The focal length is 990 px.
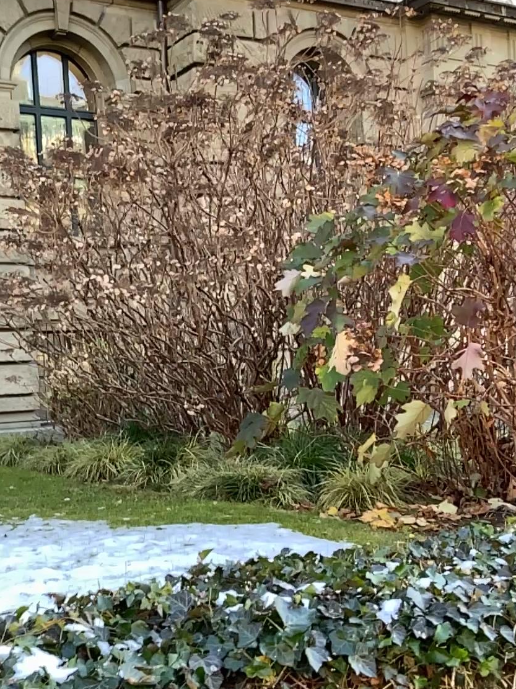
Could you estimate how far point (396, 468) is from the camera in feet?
14.8

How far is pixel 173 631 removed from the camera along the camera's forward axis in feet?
6.32

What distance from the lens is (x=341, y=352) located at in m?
3.83

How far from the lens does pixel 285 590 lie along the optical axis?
2137 mm

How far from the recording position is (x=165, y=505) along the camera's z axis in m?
4.72

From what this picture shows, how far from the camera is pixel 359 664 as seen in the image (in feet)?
6.34

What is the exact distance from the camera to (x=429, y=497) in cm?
466

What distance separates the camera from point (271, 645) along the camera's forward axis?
1879mm

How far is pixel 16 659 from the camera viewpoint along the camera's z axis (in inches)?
69.9
